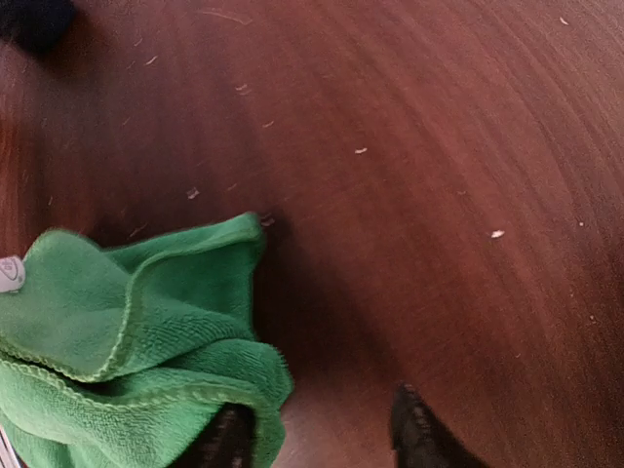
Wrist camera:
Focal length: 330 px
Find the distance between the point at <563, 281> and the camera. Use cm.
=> The camera sees the point at <563, 281> at a depth of 13.4 cm.
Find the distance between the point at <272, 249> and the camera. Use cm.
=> The camera sees the point at <272, 249> at a depth of 16.0 cm.
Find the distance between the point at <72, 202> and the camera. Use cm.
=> The camera sees the point at <72, 202> at a depth of 18.9 cm.
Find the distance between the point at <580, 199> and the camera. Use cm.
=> The camera sees the point at <580, 199> at a depth of 14.0 cm.
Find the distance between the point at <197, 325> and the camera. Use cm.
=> The camera sees the point at <197, 325> at a depth of 9.6 cm.
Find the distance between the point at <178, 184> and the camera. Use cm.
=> The camera sees the point at <178, 184> at a depth of 17.5 cm.
